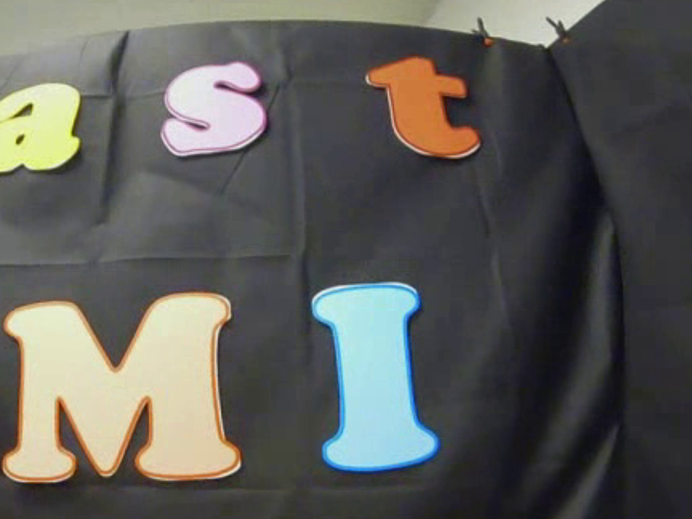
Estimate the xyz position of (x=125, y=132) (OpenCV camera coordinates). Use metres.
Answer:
(-0.377, -0.277, 0.843)

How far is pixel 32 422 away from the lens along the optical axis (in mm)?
595

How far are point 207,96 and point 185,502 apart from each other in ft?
2.563

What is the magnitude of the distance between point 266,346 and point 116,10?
2.134 metres

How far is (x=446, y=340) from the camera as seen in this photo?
77.7 centimetres

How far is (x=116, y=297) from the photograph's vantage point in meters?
0.697

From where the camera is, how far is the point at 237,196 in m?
0.819

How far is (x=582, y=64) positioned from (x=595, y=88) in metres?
0.091

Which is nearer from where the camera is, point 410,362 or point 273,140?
point 410,362

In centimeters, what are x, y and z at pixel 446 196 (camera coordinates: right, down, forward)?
(17.7, -13.0, 88.9)

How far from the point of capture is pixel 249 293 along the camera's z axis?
74.3cm

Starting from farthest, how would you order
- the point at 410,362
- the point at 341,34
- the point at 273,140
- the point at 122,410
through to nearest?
the point at 341,34 → the point at 273,140 → the point at 410,362 → the point at 122,410

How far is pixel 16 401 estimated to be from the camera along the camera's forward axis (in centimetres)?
60.1

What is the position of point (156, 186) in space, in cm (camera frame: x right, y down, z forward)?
(-30.5, -14.7, 80.5)

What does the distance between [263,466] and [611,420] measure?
636 millimetres

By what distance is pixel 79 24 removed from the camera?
1.970m

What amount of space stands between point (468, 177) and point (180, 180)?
504 millimetres

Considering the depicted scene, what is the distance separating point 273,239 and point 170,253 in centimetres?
16.0

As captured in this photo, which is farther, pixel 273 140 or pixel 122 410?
pixel 273 140

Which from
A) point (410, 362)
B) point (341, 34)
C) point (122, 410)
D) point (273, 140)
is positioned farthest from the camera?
point (341, 34)

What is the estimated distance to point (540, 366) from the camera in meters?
0.796

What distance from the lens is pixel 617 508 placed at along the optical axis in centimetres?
76.2
